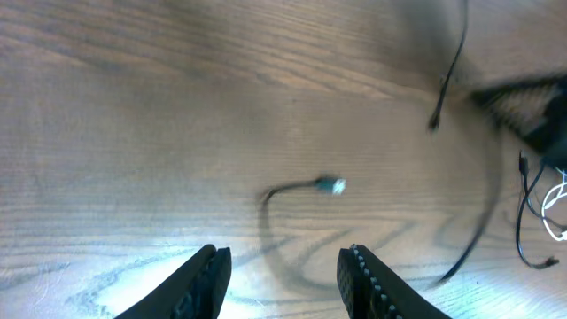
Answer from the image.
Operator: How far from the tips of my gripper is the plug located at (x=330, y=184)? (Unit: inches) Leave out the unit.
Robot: 10.8
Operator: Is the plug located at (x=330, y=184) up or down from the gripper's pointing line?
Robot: down
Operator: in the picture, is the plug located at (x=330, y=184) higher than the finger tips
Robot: yes
